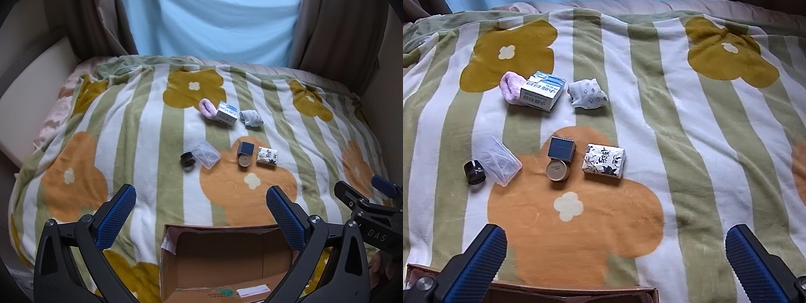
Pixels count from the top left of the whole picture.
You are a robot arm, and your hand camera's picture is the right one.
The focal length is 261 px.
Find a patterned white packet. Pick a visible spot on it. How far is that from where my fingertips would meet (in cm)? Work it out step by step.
Where the fingertips would meet: at (617, 226), depth ≈ 12.9 cm
Patterned white packet: at (604, 160), depth ≈ 41.1 cm
Forward = object depth - fingertip depth = 41.1 - 12.9 = 28.2 cm
Right of the fingertips ≈ -1.7 cm
Down from the fingertips ≈ -2.7 cm
Total distance = √(forward² + right² + down²) = √(28.2² + (-1.7)² + (-2.7)²) = 28.4 cm
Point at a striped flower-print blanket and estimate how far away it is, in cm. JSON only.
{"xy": [721, 135], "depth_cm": 45.4}
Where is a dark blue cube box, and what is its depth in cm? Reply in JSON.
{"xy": [562, 148], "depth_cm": 40.8}
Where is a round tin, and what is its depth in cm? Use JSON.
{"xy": [558, 170], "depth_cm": 40.5}
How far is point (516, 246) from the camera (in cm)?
35.3
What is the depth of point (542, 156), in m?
0.437
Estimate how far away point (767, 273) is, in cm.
7.4
